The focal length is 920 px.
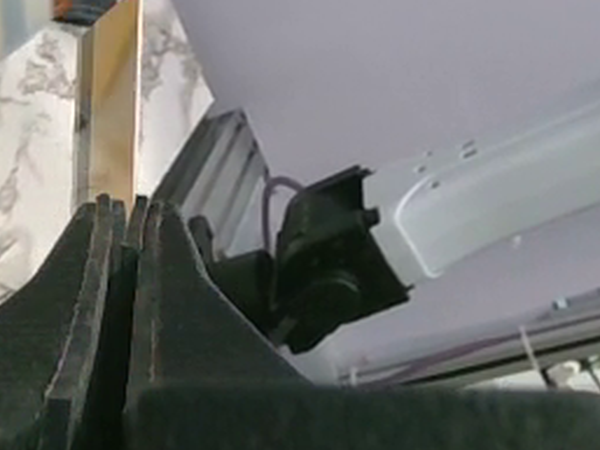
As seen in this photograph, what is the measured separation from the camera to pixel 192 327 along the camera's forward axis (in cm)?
9.3

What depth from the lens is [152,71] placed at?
0.694m

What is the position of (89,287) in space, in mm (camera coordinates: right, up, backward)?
(-24, -7, -103)

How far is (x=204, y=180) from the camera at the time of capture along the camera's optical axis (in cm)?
72.9

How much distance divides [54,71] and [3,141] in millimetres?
92

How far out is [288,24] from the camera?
0.825 m

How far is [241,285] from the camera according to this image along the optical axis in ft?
1.862

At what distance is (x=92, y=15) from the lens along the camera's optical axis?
56.2cm

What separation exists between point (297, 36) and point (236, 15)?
0.059 m

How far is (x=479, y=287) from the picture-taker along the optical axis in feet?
3.012

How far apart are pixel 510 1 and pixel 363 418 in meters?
0.807

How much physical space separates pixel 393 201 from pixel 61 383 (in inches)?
18.02

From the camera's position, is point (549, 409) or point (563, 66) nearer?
point (549, 409)

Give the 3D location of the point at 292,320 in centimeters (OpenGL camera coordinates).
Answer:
(-0.6, -5.5, -54.9)

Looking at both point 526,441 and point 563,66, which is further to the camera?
point 563,66

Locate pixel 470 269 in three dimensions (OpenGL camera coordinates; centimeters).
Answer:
(15.8, -3.9, -90.9)

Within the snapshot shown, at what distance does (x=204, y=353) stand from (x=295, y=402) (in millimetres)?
53

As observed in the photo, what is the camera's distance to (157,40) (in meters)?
0.726

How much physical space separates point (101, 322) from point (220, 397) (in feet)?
0.220

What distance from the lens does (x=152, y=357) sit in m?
0.084
